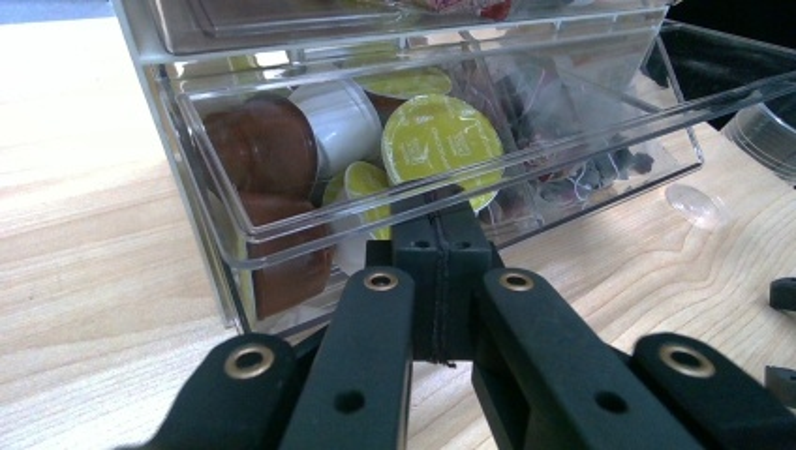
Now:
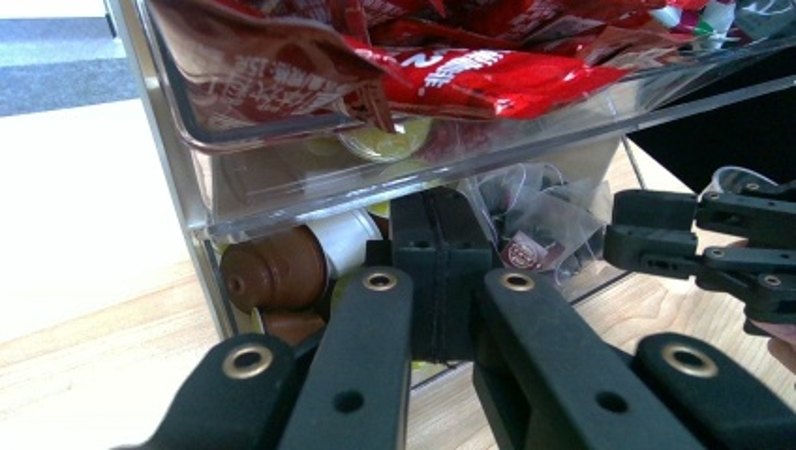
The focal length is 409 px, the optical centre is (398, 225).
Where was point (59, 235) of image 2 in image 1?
[24, 145]
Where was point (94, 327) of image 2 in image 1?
[62, 238]
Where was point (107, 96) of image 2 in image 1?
hidden
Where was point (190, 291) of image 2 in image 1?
[169, 206]
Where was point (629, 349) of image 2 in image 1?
[652, 281]
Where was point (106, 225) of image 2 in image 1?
[78, 138]
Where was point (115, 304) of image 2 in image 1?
[86, 216]
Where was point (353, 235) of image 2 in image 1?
[349, 121]
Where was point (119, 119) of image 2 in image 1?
[95, 34]
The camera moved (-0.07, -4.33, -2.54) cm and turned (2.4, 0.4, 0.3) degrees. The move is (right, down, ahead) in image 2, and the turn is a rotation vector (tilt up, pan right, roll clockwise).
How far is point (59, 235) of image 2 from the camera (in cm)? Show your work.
In image 1: (24, 145)
Lens distortion: small
With the camera's turn undone = (24, 145) rotated by (-2.4, -0.4, -0.3) degrees = (21, 164)
Disparity in y = 164 - 235 = -71 px
Pixels from centre = 164 - 225 = -61 px
Depth = (focal length * move down - pixels from centre * move ahead) / disparity = (409 * (-4.33) - (-61) * (-2.54)) / (-71) = (-1770.97 - 154.94) / (-71) = -1925.91 / (-71) = 27.1 cm
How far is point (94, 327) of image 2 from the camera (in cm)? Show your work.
In image 1: (62, 238)
Lens distortion: small
With the camera's turn undone = (62, 238) rotated by (-2.4, -0.4, -0.3) degrees = (57, 257)
Disparity in y = 257 - 327 = -70 px
Pixels from centre = 257 - 225 = 32 px
Depth = (focal length * move down - pixels from centre * move ahead) / disparity = (409 * (-4.33) - 32 * (-2.54)) / (-70) = (-1770.97 - (-81.28)) / (-70) = -1689.69 / (-70) = 24.1 cm
